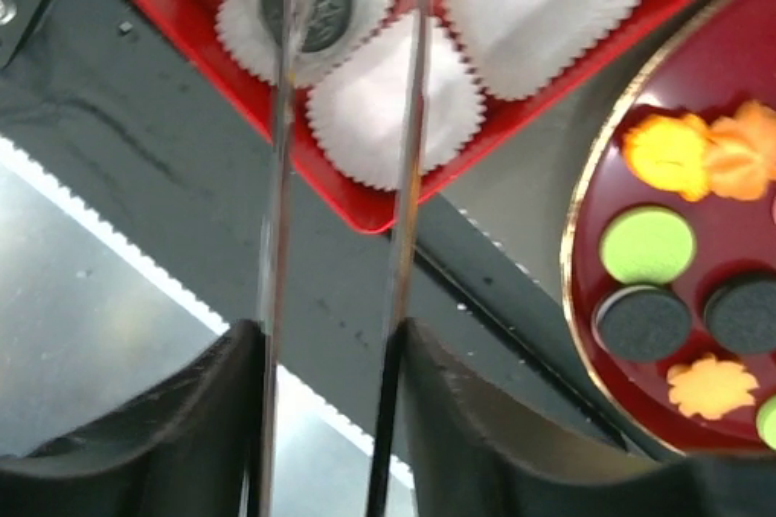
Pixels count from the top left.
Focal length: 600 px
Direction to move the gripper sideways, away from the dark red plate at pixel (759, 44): left.
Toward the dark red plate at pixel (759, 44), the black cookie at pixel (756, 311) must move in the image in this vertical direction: up.
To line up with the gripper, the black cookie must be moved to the left in this image.
